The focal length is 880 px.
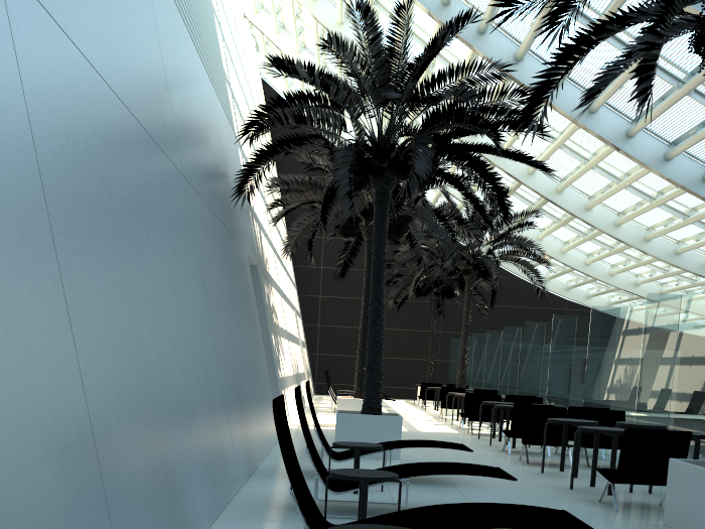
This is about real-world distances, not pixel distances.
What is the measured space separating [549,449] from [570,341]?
4.41m

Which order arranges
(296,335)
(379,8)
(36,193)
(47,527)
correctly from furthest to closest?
(296,335) > (379,8) > (36,193) > (47,527)

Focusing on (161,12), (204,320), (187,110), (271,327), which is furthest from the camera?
(271,327)

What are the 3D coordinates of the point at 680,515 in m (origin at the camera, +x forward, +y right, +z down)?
(7.89, 3.04, 2.27)

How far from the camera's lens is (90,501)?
3962 millimetres

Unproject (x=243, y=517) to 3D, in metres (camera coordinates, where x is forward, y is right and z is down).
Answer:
(7.39, -0.95, 2.16)

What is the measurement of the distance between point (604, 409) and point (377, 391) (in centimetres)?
413

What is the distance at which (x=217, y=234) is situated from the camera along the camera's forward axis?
11.5 m

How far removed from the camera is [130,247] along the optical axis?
609 centimetres

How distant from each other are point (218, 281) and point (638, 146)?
40.9 ft

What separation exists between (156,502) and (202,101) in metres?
8.56

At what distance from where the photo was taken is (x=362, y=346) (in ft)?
63.8

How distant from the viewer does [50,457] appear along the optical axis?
358 centimetres

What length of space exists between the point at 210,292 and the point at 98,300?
16.0 feet

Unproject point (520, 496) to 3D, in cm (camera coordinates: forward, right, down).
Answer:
(969, 191, 257)

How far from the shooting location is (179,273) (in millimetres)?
7947

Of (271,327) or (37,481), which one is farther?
(271,327)

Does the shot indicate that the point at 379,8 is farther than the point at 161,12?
Yes

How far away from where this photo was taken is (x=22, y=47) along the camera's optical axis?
459cm

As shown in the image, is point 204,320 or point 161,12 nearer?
point 204,320

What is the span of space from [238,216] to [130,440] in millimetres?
10473

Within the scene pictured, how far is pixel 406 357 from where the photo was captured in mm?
38225

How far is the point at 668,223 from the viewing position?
2461 centimetres
